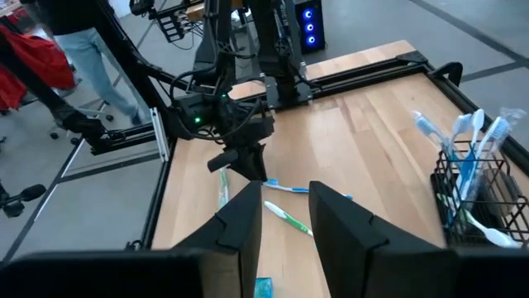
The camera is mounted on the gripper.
### Report the distance the white toothbrush @ [497, 237] lies ahead of the fingertips along the gripper's heading. Answer in millimeters.
144mm

### Does the white toothbrush @ [497, 237] lie left or right of the jaws?
Right

### Does the robot need to move its hand up or down, as its camera sees things, to point at the white toothbrush @ [497, 237]?
Down

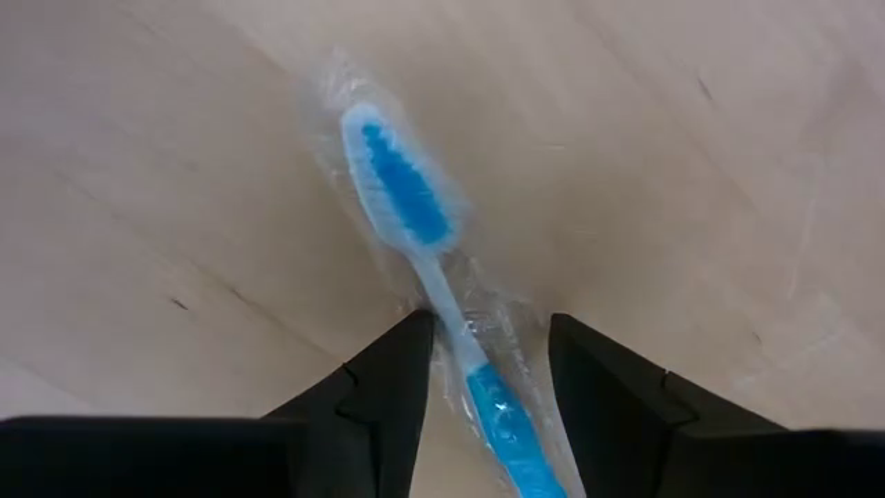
### Does the blue toothbrush lie left or right of the jaws?
Left

### Does the robot need to move its hand up or down, as its camera sees things, to point at the blue toothbrush?
Up

